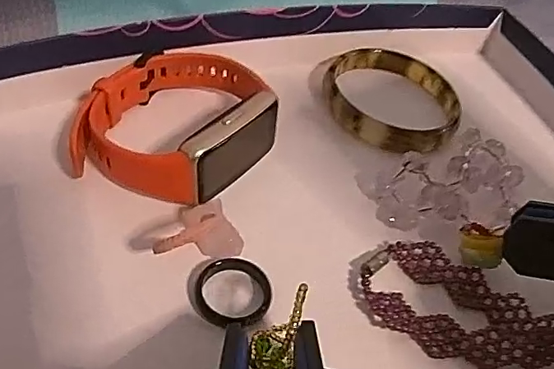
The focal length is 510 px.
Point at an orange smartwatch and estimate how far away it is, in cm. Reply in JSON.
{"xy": [237, 137], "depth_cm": 15.8}
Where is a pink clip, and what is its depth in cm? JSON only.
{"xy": [205, 223], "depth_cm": 15.6}
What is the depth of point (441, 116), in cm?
21.1
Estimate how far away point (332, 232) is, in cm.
16.5
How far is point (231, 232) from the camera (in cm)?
15.6
